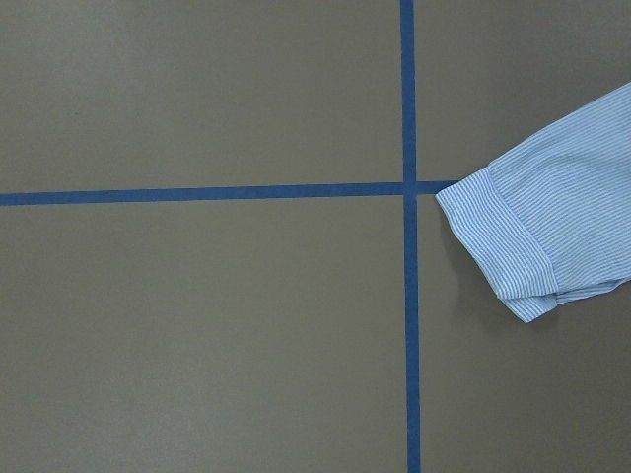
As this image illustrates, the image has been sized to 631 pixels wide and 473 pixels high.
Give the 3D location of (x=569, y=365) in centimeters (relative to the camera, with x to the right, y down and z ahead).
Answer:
(18.9, 9.4, 34.1)

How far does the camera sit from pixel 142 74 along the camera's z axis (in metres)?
0.36

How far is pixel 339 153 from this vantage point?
35.1cm

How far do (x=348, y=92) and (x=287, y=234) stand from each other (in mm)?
118

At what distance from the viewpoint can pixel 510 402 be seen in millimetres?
346

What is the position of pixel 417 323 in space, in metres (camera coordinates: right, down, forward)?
(0.077, 0.064, 0.350)

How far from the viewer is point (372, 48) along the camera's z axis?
1.137 ft

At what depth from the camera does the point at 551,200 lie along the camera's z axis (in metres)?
0.33

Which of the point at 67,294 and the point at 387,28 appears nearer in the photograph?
the point at 387,28

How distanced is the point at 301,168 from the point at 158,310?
6.36 inches

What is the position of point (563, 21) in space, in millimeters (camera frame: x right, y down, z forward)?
(181, -160, 333)

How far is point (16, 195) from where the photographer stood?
377 mm

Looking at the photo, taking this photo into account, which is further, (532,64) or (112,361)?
(112,361)

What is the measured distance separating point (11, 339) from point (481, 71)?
433 millimetres

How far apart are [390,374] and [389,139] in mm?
180

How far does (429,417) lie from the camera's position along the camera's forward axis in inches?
13.84

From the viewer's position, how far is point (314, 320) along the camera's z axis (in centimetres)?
35.7

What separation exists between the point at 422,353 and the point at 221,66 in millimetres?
271

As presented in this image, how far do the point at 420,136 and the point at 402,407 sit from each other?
0.21 meters

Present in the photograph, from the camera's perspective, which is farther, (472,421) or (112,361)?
(112,361)

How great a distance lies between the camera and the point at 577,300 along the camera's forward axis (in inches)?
13.27
